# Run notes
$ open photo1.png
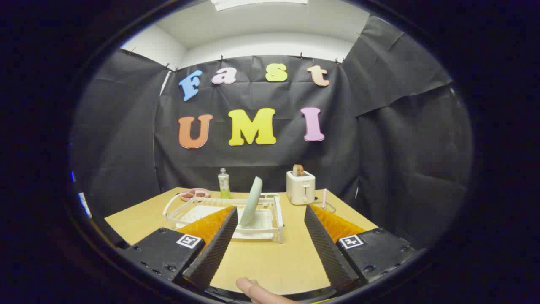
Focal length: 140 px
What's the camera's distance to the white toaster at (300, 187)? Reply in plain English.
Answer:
About 64.7 cm from the camera.
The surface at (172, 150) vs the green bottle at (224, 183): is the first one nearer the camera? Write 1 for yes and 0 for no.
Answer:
0
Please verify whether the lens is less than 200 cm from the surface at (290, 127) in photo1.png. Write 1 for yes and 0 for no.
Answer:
1
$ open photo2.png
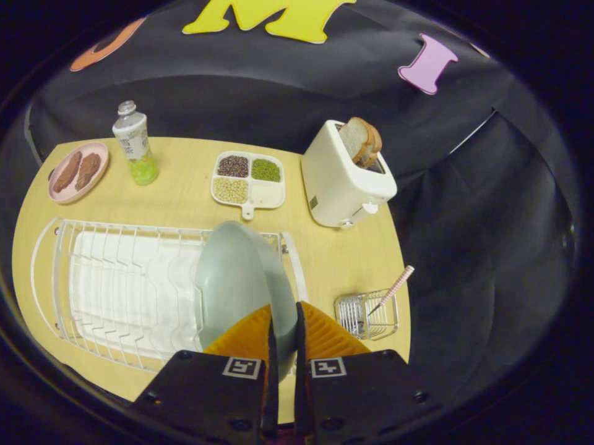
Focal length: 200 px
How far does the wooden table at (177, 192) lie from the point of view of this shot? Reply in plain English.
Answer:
38.0 cm, roughly.
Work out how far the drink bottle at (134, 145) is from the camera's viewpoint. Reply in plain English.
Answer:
That's 24.0 cm.
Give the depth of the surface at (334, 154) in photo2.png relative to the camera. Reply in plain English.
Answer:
Around 37.6 cm.
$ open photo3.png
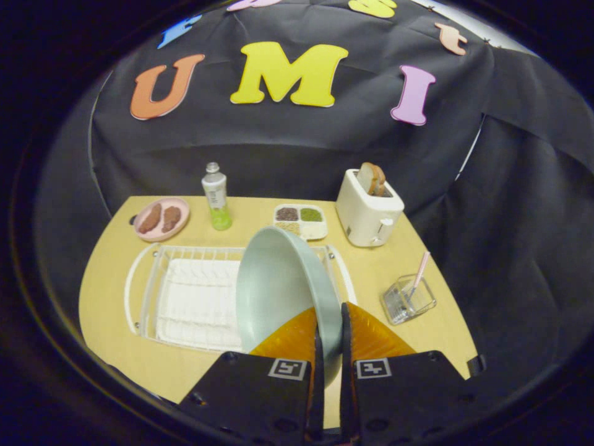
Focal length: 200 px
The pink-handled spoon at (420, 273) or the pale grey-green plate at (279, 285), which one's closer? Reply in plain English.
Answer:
The pale grey-green plate is in front.
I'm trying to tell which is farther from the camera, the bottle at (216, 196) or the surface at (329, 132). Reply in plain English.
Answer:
The surface at (329, 132), I'd say.
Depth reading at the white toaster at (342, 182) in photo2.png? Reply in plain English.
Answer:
Estimated at 35.4 cm.
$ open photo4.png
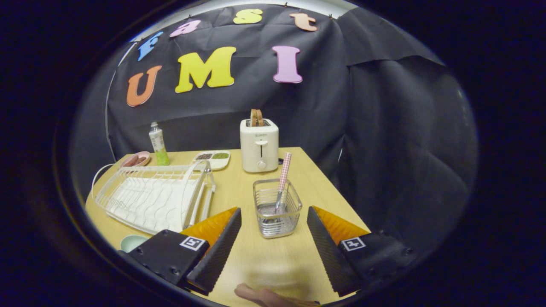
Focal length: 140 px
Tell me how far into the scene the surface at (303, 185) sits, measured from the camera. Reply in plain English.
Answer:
It's roughly 40.9 cm from the lens.
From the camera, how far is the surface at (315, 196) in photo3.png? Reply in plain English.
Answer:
Maybe 84.3 cm.
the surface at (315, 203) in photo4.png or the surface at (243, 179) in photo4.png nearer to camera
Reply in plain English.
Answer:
The surface at (315, 203) in photo4.png is closer to the camera.
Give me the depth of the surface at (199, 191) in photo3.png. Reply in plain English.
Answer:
That's 77.5 cm.
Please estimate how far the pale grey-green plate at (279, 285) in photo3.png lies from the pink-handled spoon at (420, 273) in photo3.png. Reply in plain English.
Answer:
30.2 cm or so.
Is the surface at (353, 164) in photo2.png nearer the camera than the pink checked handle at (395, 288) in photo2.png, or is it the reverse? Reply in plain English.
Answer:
The pink checked handle at (395, 288) in photo2.png, by the look of it.
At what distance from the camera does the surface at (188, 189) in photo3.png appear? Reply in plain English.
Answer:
About 75.5 cm from the camera.
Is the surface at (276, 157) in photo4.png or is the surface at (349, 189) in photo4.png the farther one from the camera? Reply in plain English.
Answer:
The surface at (349, 189) in photo4.png sits farther back.
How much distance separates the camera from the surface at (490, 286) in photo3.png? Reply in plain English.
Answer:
The depth is 48.3 cm.
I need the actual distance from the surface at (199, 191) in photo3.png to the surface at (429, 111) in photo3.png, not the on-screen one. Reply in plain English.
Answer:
It comes to 103.5 cm.
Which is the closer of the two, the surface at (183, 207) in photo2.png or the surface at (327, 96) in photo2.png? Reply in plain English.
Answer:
That would be the surface at (183, 207) in photo2.png.
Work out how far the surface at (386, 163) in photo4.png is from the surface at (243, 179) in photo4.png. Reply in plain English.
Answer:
Somewhere around 65.0 cm.
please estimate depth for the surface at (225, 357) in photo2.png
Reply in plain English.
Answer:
About 6.1 cm from the camera.
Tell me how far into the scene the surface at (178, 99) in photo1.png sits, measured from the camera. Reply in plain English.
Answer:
I'd estimate 93.1 cm.
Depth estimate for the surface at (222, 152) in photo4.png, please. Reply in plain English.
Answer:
61.6 cm or so.
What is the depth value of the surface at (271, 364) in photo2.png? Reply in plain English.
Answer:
Its depth is about 6.6 cm.
